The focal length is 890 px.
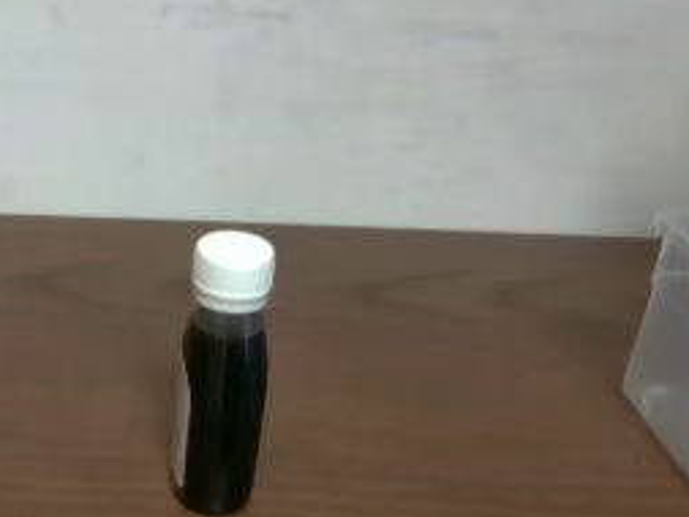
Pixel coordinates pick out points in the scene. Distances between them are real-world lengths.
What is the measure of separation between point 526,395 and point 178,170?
0.906ft

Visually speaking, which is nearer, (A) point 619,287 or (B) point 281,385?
(B) point 281,385

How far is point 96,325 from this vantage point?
48.1 centimetres

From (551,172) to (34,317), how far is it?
1.247ft

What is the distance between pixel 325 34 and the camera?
586 millimetres

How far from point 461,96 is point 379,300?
161 millimetres

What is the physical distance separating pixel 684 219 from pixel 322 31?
252 mm

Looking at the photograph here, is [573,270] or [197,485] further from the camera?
[573,270]

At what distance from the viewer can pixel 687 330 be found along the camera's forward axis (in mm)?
449

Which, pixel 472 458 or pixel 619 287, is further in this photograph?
pixel 619 287

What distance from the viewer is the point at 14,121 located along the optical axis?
56.5 cm

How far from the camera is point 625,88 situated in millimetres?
648

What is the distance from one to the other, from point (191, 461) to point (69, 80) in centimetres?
31.3

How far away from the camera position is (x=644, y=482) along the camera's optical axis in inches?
16.79

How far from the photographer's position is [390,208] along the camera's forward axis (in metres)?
0.650

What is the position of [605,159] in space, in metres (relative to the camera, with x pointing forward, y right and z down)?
(0.670, 0.182, -0.068)

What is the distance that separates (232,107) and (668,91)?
30.0cm

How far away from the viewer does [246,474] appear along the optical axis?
0.356 meters

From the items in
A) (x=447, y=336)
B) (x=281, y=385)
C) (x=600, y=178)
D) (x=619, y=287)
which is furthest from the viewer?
(x=600, y=178)

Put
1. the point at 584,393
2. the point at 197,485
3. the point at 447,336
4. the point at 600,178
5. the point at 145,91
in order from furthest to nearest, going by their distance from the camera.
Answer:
1. the point at 600,178
2. the point at 145,91
3. the point at 447,336
4. the point at 584,393
5. the point at 197,485

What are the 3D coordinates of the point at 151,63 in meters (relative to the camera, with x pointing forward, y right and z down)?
(0.569, -0.125, -0.124)

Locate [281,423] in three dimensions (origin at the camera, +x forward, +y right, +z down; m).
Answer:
(0.425, -0.031, 0.080)

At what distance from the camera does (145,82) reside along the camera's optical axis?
1.882 ft
